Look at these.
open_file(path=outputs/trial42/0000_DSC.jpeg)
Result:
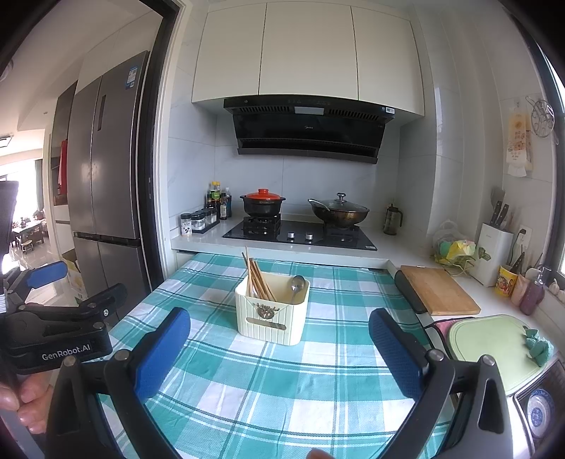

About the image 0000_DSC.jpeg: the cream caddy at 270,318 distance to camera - 466 millimetres.
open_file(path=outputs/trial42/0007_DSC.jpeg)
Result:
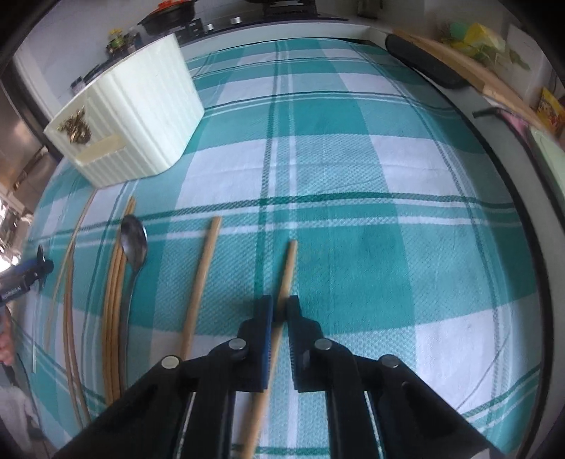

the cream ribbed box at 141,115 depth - 135 millimetres.
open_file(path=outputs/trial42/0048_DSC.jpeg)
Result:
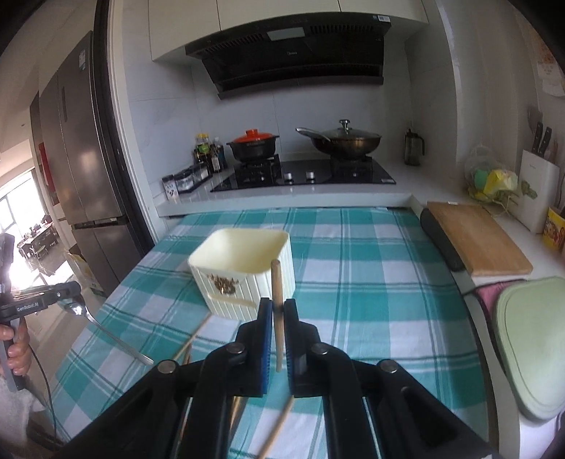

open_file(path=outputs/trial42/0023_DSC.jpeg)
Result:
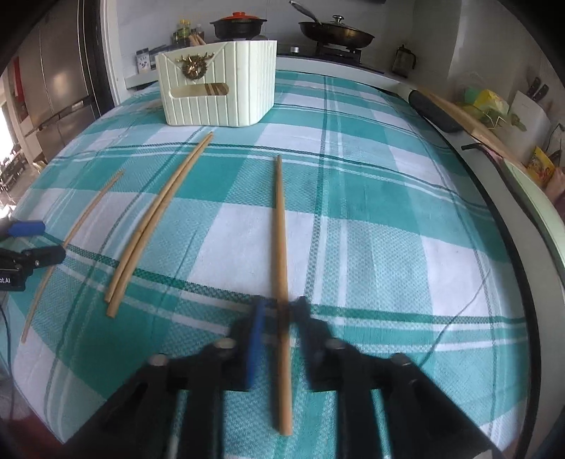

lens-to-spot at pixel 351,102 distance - 382 millimetres.
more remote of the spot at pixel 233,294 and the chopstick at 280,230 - The chopstick at 280,230.
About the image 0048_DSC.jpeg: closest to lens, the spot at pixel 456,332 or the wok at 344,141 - The spot at pixel 456,332.
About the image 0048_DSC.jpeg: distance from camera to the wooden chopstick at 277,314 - 120 millimetres.
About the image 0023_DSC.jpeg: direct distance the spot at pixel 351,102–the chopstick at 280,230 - 404 millimetres.
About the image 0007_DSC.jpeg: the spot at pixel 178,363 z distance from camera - 61 millimetres.
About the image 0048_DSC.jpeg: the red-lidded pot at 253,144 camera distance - 934 millimetres.
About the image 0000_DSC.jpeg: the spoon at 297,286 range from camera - 552 millimetres.
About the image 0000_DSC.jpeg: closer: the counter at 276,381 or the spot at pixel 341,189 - The counter at 276,381.
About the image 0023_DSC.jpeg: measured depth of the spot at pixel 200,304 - 127 millimetres.
